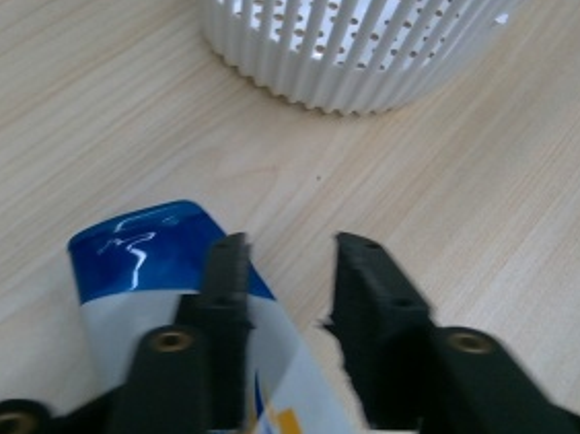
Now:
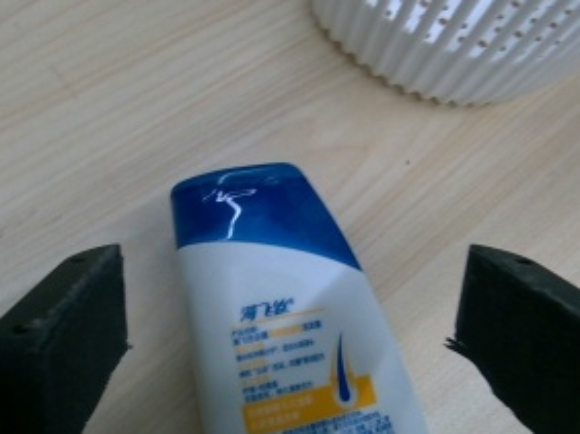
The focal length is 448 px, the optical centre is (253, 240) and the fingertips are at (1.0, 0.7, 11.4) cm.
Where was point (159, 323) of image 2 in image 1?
[80, 383]
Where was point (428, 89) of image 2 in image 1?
[328, 103]
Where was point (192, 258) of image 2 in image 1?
[96, 313]
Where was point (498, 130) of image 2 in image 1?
[404, 134]
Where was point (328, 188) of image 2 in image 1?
[240, 215]
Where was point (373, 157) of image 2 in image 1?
[283, 177]
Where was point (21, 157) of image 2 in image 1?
out of view
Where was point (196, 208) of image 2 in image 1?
[96, 260]
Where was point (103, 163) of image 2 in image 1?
[3, 221]
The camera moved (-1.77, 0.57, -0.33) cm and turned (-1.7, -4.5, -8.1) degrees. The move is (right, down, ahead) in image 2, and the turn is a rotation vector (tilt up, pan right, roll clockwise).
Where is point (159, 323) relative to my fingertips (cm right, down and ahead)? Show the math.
In image 1: (80, 383)
Lens distortion: small
Corrected for the turn = (80, 383) rotated by (1.7, 4.5, 8.1) degrees = (104, 342)
Parallax in x = 104 − 159 = -55 px
Pixels from centre = 104 − 253 = -149 px
Depth = (focal length × move right − pixels from centre × move ahead) ÷ parallax = (448 × (-1.77) − (-149) × (-0.33)) ÷ (-55) = (-792.96 − 49.17) ÷ (-55) = -842.13 ÷ (-55) = 15.3 cm
Right of the camera = (x − centre x) × depth ÷ focal length = (159 − 253) × 15.3 ÷ 448 = -3.2 cm
Down from the camera = (y − centre y) × depth ÷ focal length = (323 − 240) × 15.3 ÷ 448 = 2.8 cm
Offset = (right, down, depth) − fingertips = (-3.2, 2.8, 15.3) − (1.0, 0.7, 11.4) = (-4.2, 2.1, 3.9) cm
Would closing now pinch that exact spot? no
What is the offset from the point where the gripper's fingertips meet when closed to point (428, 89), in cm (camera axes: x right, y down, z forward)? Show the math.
In image 1: (328, 103)
Lens distortion: small
Corrected for the turn = (328, 103) rotated by (1.7, 4.5, 8.1) degrees = (386, 101)
Parallax in x = 386 − 428 = -42 px
Pixels from centre = 386 − 253 = 133 px
Depth = (focal length × move right − pixels from centre × move ahead) ÷ parallax = (448 × (-1.77) − 133 × (-0.33)) ÷ (-42) = (-792.96 − (-43.89)) ÷ (-42) = -749.07 ÷ (-42) = 17.8 cm
Right of the camera = (x − centre x) × depth ÷ focal length = (428 − 253) × 17.8 ÷ 448 = 7.0 cm
Down from the camera = (y − centre y) × depth ÷ focal length = (89 − 240) × 17.8 ÷ 448 = -6.0 cm
Offset = (right, down, depth) − fingertips = (7.0, -6.0, 17.8) − (1.0, 0.7, 11.4) = (6.0, -6.7, 6.4) cm
Would closing now pinch that exact spot? no
